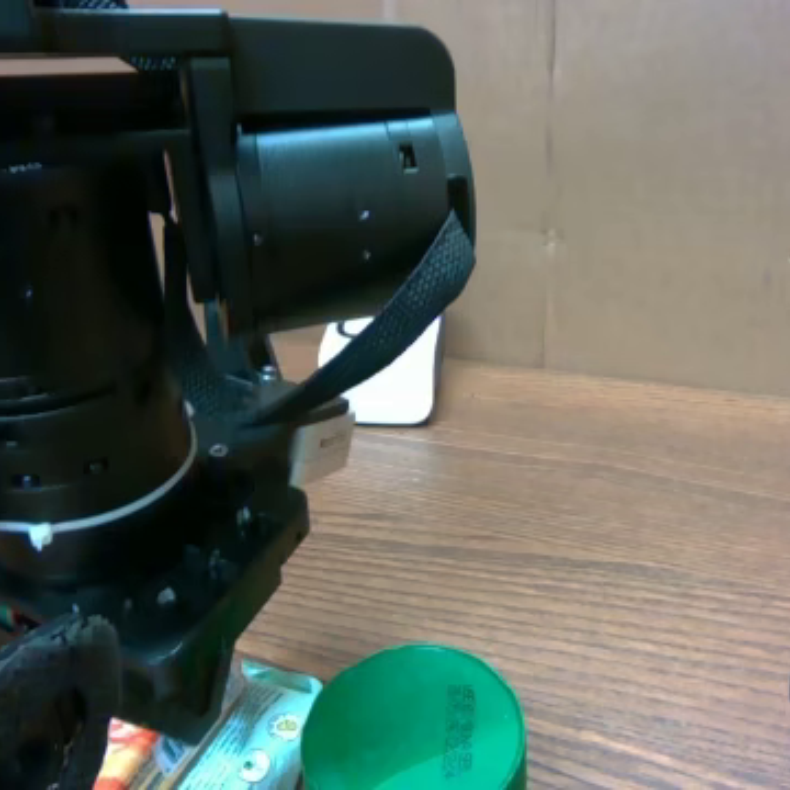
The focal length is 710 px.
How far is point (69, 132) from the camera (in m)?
0.135
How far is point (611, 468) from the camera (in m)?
0.491
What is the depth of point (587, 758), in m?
0.289
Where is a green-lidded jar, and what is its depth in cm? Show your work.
Pixel: (415, 727)
Opposite edges: (310, 717), (521, 717)
Size in pixels = 521 − 310 = 211 px
Actual size ≈ 6.2 cm
Depth = focal length × actual size / size in pixels = 710 × 6.2 / 211 = 20.9 cm
